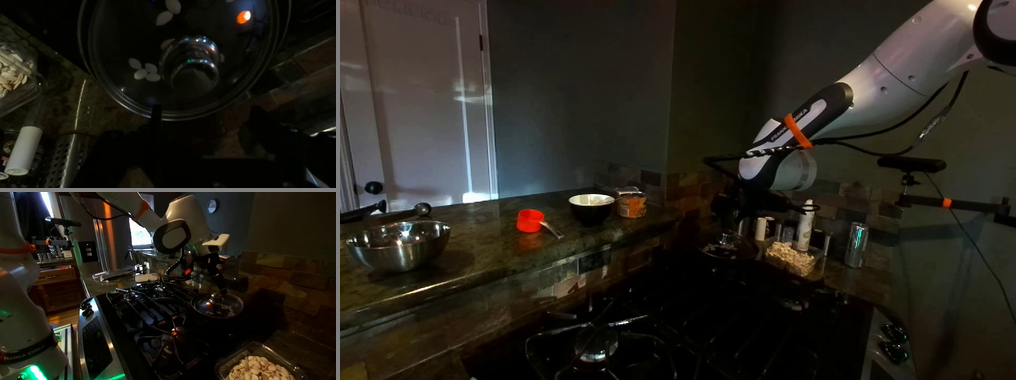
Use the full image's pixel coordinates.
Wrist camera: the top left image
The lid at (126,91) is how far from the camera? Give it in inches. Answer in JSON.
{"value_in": 9.4}

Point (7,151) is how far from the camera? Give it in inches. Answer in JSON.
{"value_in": 15.1}

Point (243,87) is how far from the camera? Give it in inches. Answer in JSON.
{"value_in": 10.2}

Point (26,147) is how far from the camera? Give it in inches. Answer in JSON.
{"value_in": 15.4}

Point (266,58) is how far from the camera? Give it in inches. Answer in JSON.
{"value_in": 8.9}

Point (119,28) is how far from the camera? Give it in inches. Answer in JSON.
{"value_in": 7.4}

